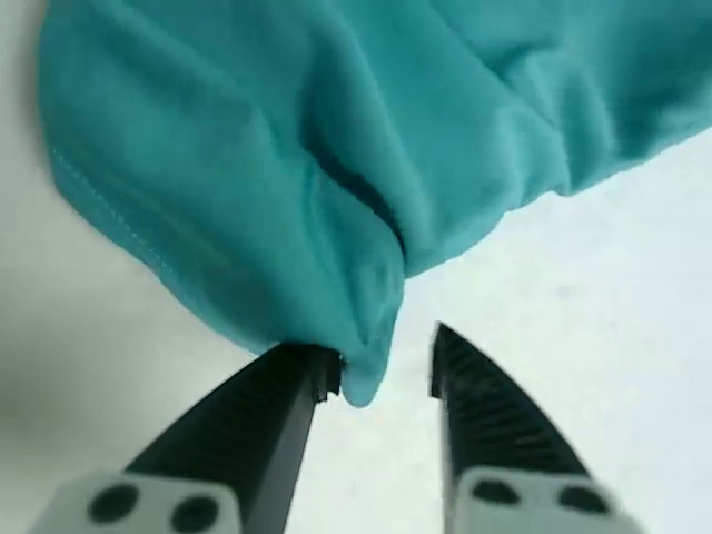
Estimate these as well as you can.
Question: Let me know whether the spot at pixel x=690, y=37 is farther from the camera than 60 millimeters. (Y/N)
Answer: Y

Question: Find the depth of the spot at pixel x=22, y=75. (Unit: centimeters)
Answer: Looks like 13.6 centimeters.

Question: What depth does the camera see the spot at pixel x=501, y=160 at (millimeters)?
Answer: Somewhere near 143 millimeters.

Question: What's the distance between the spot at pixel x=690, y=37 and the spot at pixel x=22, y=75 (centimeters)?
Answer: Just about 19.0 centimeters.

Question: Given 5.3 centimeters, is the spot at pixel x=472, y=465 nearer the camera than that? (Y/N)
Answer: N

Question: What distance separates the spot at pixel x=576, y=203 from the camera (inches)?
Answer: 6.4 inches or so.

